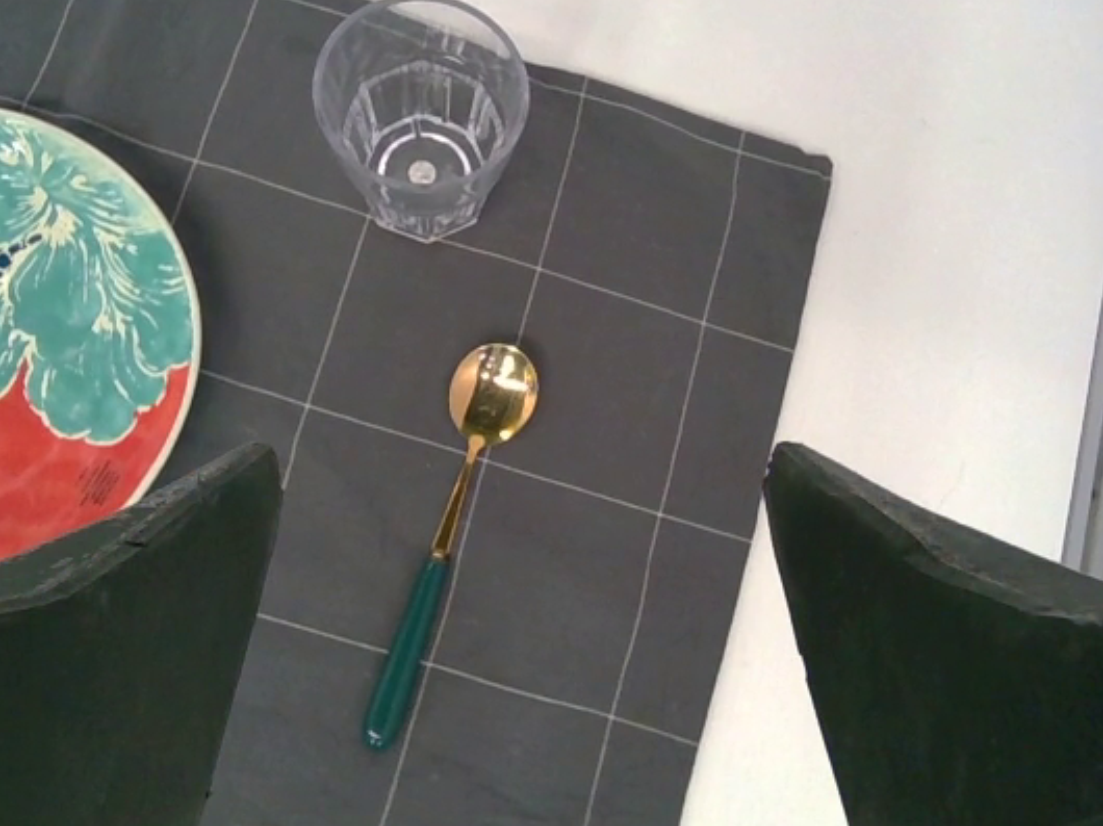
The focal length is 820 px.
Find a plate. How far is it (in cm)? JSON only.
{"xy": [32, 319], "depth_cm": 36.1}
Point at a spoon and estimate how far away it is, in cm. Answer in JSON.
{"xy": [494, 385], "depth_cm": 37.1}
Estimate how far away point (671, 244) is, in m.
0.41
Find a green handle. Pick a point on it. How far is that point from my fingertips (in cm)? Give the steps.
Where the fingertips would meet: pixel (520, 458), depth ≈ 14.9 cm
Green handle: pixel (392, 693), depth ≈ 35.4 cm
Forward = object depth - fingertip depth = 35.4 - 14.9 = 20.5 cm
Right of the fingertips ≈ -5.9 cm
Down from the fingertips ≈ 12.7 cm
Straight-line distance = sqrt(forward^2 + right^2 + down^2) = sqrt(20.5^2 + (-5.9)^2 + 12.7^2) = 24.8 cm
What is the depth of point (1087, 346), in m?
0.43
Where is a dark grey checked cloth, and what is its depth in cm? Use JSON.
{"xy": [646, 231], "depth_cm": 41.1}
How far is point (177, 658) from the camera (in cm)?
10.5
